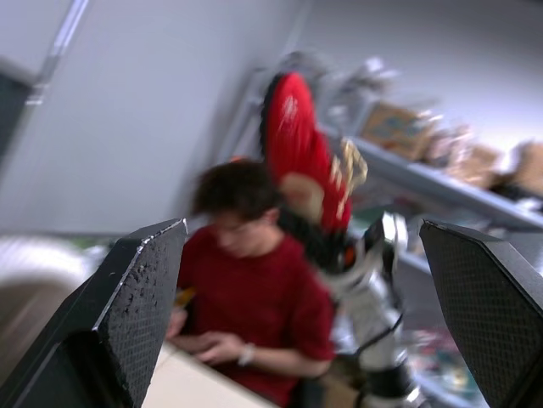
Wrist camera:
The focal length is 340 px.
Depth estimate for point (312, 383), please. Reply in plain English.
In this image, the depth of point (312, 383) is roughly 98.1 cm.

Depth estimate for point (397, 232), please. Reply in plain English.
In this image, the depth of point (397, 232) is roughly 31.3 cm.

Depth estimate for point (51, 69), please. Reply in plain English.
In this image, the depth of point (51, 69) is roughly 91.6 cm.

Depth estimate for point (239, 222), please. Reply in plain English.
In this image, the depth of point (239, 222) is roughly 80.0 cm.

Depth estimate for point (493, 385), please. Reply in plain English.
In this image, the depth of point (493, 385) is roughly 6.9 cm.

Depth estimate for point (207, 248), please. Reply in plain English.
In this image, the depth of point (207, 248) is roughly 93.9 cm.

